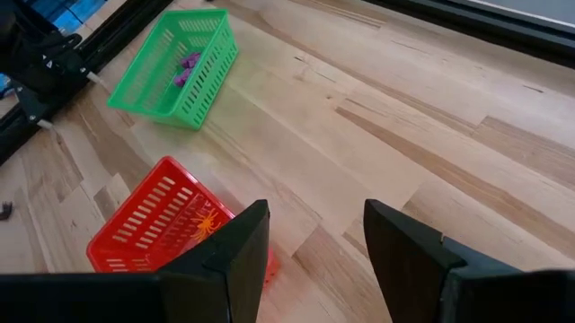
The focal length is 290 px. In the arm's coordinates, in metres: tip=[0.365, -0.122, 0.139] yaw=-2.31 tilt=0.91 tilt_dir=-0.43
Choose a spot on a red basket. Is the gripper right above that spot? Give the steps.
Red basket: at (171, 214)
Going straight down, the gripper lands at: (372, 265)
Gap right in the picture ~ -0.195 m
Gap up in the picture ~ 0.056 m
Picture right, in the arm's axes = (cos(yaw), sin(yaw)) = (cos(-2.31), sin(-2.31)) = (-0.674, -0.739)
Picture up, in the arm's axes = (-sin(yaw), cos(yaw)) = (0.739, -0.674)
Move = gap right * picture right + gap up * picture up = -0.195 * (-0.674, -0.739) + 0.056 * (0.739, -0.674) = (0.173, 0.106) m
New position = tip + move = (0.365, -0.122) + (0.173, 0.106) = (0.538, -0.016) m
Length of the move = sqrt(0.173**2 + 0.106**2) = 0.203 m
Lined up (within 0.02 m)? 0.203 >= 0.02, so no
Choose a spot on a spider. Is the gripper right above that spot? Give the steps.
Spider: at (204, 221)
Going straight down, the gripper lands at: (372, 265)
Gap right in the picture ~ -0.158 m
Gap up in the picture ~ 0.048 m
Picture right, in the arm's axes = (cos(yaw), sin(yaw)) = (cos(-2.31), sin(-2.31)) = (-0.674, -0.739)
Picture up, in the arm's axes = (-sin(yaw), cos(yaw)) = (0.739, -0.674)
Move = gap right * picture right + gap up * picture up = -0.158 * (-0.674, -0.739) + 0.048 * (0.739, -0.674) = (0.142, 0.084) m
New position = tip + move = (0.365, -0.122) + (0.142, 0.084) = (0.507, -0.038) m
Length of the move = sqrt(0.142**2 + 0.084**2) = 0.165 m
Lined up (within 0.02 m)? 0.165 >= 0.02, so no
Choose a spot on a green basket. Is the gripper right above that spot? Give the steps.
Green basket: at (192, 30)
Going straight down, the gripper lands at: (372, 265)
Gap right in the picture ~ -0.188 m
Gap up in the picture ~ 0.295 m
Picture right, in the arm's axes = (cos(yaw), sin(yaw)) = (cos(-2.31), sin(-2.31)) = (-0.674, -0.739)
Picture up, in the arm's axes = (-sin(yaw), cos(yaw)) = (0.739, -0.674)
Move = gap right * picture right + gap up * picture up = -0.188 * (-0.674, -0.739) + 0.295 * (0.739, -0.674) = (0.345, -0.060) m
New position = tip + move = (0.365, -0.122) + (0.345, -0.060) = (0.710, -0.182) m
Length of the move = sqrt(0.345**2 + (-0.060)**2) = 0.350 m
Lined up (within 0.02 m)? 0.350 >= 0.02, so no
